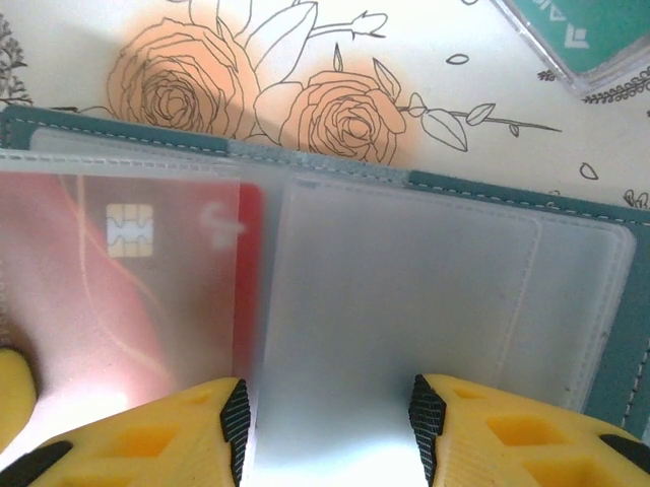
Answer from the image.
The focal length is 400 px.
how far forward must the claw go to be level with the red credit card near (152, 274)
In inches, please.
~0.3 in
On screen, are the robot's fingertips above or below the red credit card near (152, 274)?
below
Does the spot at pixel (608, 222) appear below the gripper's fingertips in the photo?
no
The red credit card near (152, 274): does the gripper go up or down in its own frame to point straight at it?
up
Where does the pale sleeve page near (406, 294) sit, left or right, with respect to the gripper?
right
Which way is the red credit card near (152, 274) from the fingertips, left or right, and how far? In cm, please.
left 4.0 cm
